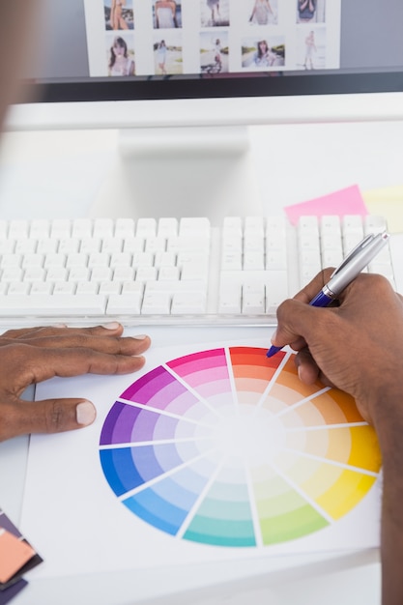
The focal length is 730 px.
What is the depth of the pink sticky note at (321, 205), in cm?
81.3
